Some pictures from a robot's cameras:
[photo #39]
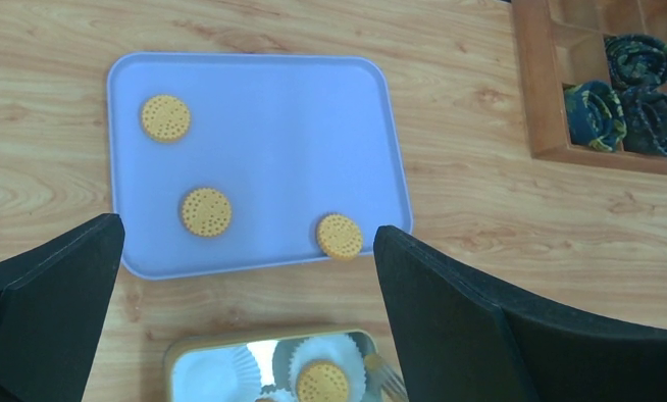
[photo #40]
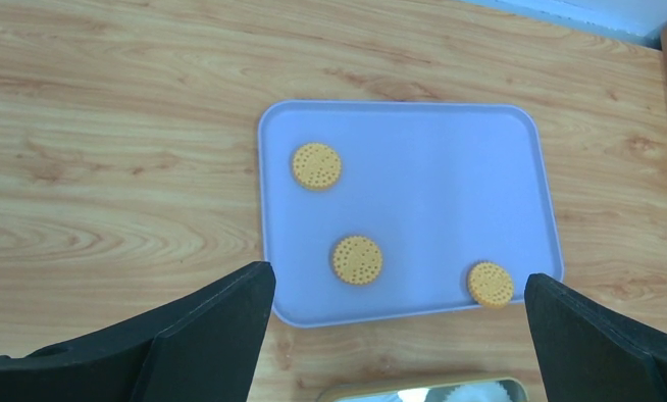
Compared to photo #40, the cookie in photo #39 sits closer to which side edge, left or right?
left
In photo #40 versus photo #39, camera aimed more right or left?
left
